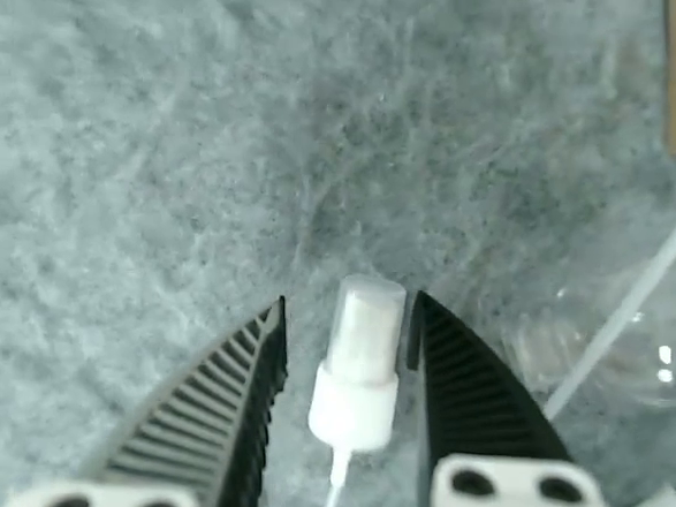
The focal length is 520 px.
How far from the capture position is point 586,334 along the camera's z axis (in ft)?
0.47

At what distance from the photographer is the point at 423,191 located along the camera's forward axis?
0.14 meters

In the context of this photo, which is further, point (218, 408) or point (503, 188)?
point (503, 188)

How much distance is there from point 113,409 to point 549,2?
0.16 metres

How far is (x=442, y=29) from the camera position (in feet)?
0.43

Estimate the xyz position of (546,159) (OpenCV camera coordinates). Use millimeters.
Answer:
(54, -24, 135)

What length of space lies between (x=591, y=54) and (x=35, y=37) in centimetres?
14.4

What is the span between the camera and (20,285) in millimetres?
150

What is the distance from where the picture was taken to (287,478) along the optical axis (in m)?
0.15

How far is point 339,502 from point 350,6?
0.14 meters

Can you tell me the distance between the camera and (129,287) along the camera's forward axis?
148 mm

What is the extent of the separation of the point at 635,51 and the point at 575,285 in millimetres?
61

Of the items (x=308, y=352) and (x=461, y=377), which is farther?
(x=308, y=352)

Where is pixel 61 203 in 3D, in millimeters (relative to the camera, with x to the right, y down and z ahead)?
(-76, -14, 145)

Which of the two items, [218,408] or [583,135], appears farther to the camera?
[583,135]

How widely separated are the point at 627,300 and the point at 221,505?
0.383 ft

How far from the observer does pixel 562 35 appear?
13.0cm

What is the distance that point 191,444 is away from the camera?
0.09 meters

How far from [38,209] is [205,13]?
0.231 ft

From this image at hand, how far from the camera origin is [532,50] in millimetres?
131

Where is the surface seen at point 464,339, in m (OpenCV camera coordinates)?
(0.028, 0.019, 0.113)
